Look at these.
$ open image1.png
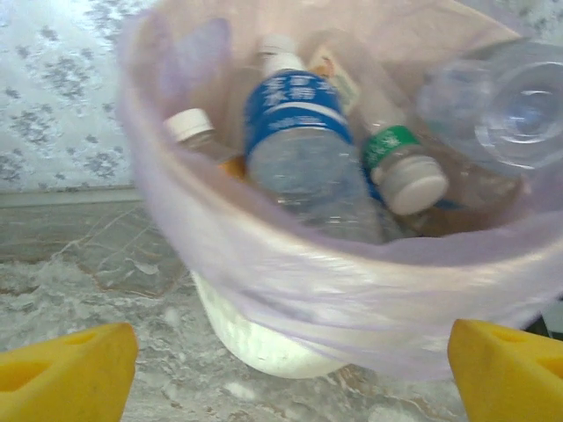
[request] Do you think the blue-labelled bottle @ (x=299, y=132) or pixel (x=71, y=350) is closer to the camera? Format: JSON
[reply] {"result": "pixel (x=71, y=350)"}
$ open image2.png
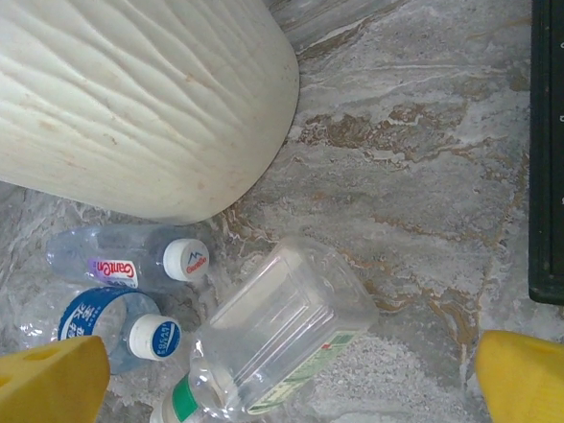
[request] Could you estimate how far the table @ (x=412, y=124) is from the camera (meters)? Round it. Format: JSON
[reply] {"result_m": 0.25}
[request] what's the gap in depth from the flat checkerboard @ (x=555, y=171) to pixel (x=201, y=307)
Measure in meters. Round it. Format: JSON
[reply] {"result_m": 0.14}
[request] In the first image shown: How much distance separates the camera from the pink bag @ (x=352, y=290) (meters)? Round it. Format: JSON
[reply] {"result_m": 0.13}
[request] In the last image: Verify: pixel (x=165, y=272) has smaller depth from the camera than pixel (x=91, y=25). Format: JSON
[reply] {"result": false}
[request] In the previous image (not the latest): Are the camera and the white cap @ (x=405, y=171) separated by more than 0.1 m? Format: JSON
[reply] {"result": true}
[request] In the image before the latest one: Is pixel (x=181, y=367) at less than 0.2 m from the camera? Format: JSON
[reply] {"result": false}
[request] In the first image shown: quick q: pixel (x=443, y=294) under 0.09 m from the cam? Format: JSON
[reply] {"result": false}
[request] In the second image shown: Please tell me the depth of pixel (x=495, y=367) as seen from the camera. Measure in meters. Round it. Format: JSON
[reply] {"result_m": 0.09}
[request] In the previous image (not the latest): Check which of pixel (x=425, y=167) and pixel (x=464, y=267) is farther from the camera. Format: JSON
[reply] {"result": "pixel (x=425, y=167)"}
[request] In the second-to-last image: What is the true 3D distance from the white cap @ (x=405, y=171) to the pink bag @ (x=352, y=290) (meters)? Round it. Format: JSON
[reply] {"result_m": 0.12}
